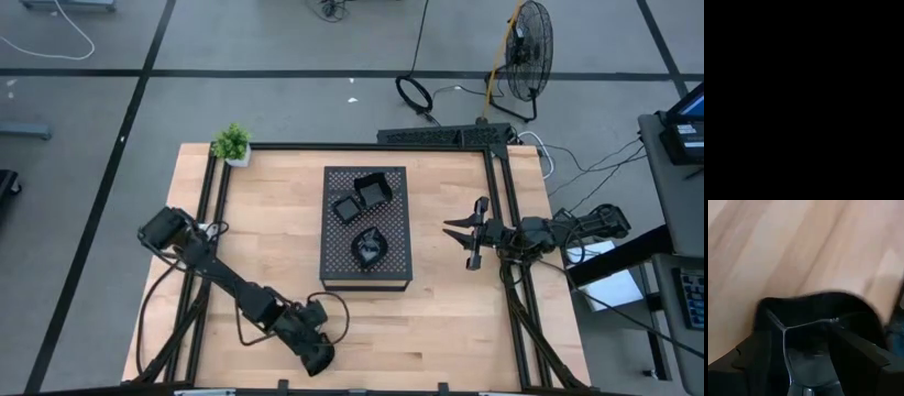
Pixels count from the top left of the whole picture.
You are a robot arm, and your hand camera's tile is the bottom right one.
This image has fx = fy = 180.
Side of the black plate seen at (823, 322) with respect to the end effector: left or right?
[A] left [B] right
[B]
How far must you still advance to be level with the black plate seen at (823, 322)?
2.2 cm.
